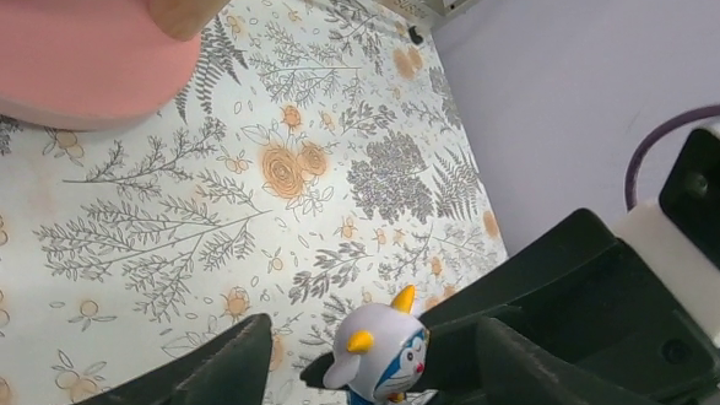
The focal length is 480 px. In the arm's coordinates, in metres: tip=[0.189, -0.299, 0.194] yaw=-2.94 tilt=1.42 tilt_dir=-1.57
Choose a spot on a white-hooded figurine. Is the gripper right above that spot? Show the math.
White-hooded figurine: pixel (380, 340)
Spot straight below the gripper: (373, 328)
Error right in the image ≈ -0.010 m
Error up in the image ≈ -0.007 m
Image right, in the arm's axes = (cos(yaw), sin(yaw)) = (cos(-2.94), sin(-2.94)) = (-0.980, -0.200)
Image up, in the arm's axes = (-sin(yaw), cos(yaw)) = (0.200, -0.980)
Move = error right · image right + error up · image up = -0.010 · (-0.980, -0.200) + (-0.007) · (0.200, -0.980) = (0.008, 0.009) m
Target = tip + move = (0.189, -0.299) + (0.008, 0.009) = (0.197, -0.290) m
Distance to move = √(0.008² + 0.009²) = 0.012 m
Lined up (within 0.02 m)? 0.012 < 0.02, so yes
